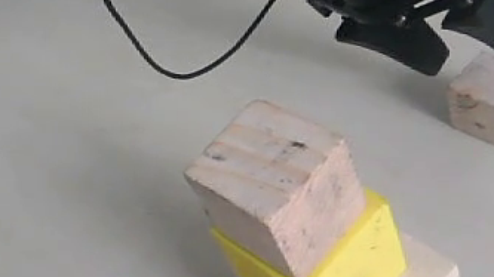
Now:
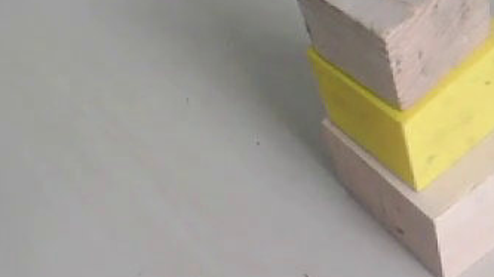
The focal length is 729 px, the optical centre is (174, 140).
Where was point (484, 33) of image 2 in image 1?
[360, 205]
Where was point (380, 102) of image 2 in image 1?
[279, 276]
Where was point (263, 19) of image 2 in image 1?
[181, 188]
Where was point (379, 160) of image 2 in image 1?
out of view
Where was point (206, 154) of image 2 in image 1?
out of view
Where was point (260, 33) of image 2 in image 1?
[179, 201]
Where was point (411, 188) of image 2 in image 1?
out of view
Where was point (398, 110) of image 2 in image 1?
out of view
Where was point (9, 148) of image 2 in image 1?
out of view
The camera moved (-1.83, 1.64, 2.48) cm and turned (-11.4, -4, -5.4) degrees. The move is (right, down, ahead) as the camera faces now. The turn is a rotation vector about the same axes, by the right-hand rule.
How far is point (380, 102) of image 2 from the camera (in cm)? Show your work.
In image 1: (279, 276)
Lens distortion: small
Corrected for the turn = (279, 276) rotated by (11.4, 4, 5.4) degrees = (323, 142)
Parallax in x = 323 - 380 = -57 px
Pixels from centre = 323 - 174 = 149 px
Depth = (focal length * move right - pixels from centre * move ahead) / parallax = (729 * (-1.83) - 149 * 2.48) / (-57) = (-1334.07 - 369.52) / (-57) = -1703.59 / (-57) = 29.9 cm
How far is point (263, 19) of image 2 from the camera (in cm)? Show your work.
In image 1: (181, 188)
Lens distortion: small
Corrected for the turn = (181, 188) rotated by (11.4, 4, 5.4) degrees = (235, 45)
Parallax in x = 235 - 263 = -28 px
Pixels from centre = 235 - 174 = 61 px
Depth = (focal length * move right - pixels from centre * move ahead) / parallax = (729 * (-1.83) - 61 * 2.48) / (-28) = (-1334.07 - 151.28) / (-28) = -1485.35 / (-28) = 53.0 cm
